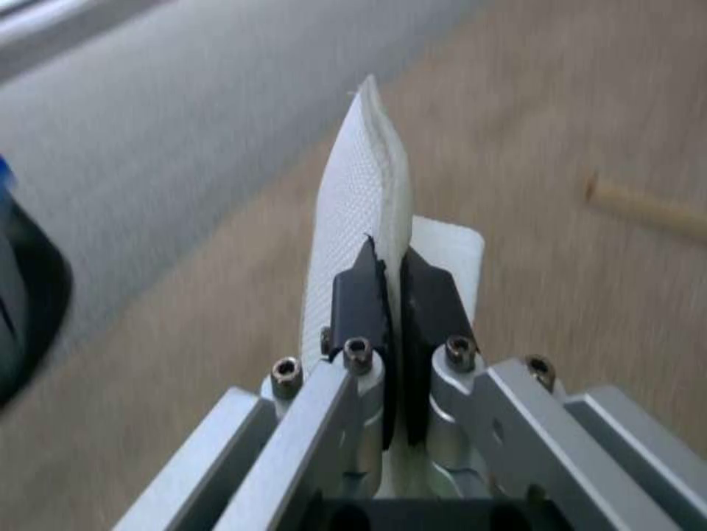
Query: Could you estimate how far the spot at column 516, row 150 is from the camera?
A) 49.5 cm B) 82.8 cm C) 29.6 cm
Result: A) 49.5 cm
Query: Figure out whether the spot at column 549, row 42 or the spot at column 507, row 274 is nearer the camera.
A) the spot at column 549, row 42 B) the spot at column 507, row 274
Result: B) the spot at column 507, row 274
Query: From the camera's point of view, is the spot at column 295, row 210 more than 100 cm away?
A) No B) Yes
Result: A) No
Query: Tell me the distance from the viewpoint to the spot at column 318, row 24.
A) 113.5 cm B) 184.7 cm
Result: A) 113.5 cm
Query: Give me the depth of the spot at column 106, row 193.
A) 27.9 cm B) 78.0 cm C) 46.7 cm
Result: B) 78.0 cm
